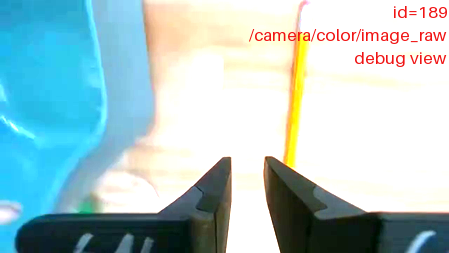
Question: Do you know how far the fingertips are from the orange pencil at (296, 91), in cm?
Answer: 8.3

